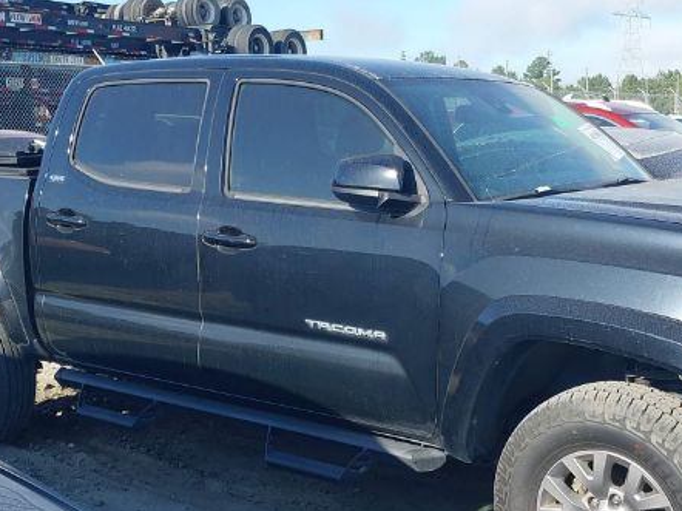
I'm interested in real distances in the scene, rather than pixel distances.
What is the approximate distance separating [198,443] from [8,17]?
44.7 ft

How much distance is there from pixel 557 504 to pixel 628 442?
0.38 m

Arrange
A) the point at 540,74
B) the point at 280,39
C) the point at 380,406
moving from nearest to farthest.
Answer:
1. the point at 380,406
2. the point at 280,39
3. the point at 540,74

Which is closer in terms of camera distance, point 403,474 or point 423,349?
point 423,349

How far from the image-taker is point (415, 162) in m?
3.91

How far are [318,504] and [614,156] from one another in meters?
2.09

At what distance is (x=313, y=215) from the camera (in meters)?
4.10

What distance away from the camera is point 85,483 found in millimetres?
5085

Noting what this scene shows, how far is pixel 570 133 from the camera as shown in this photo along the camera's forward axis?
15.4ft

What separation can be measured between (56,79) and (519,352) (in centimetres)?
1401

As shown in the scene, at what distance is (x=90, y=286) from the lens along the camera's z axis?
15.9ft

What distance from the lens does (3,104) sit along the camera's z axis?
52.0 ft

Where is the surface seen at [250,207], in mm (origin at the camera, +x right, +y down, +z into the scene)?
(-363, -193, 4287)

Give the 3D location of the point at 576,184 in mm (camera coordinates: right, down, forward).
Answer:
(960, -290, 4228)

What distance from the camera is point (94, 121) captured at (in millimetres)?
5010

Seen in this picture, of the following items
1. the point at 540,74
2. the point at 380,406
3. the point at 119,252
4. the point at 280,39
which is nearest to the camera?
the point at 380,406

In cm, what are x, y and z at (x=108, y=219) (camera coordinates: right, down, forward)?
(-102, -16, 473)

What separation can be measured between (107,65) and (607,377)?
2.98 metres

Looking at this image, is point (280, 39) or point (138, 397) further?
point (280, 39)

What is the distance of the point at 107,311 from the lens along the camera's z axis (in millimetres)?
4795

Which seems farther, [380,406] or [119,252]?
[119,252]

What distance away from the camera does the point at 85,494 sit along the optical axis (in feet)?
16.2

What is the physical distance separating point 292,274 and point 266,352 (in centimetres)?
36
